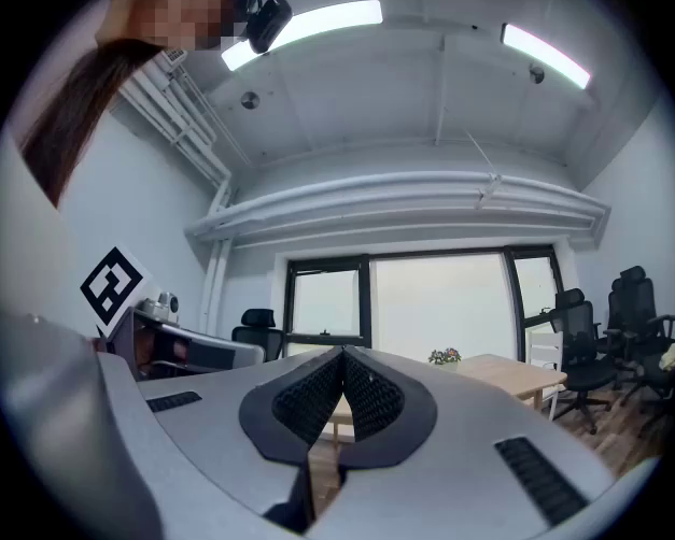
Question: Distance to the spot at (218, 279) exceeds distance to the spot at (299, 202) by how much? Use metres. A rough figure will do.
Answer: 0.3 m

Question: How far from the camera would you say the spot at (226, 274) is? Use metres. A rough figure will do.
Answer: 1.8 m

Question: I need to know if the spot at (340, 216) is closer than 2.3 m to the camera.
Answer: yes

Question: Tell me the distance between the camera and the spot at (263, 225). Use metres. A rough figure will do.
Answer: 1.5 m

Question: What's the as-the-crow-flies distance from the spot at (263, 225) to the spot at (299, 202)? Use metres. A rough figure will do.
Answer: 0.5 m

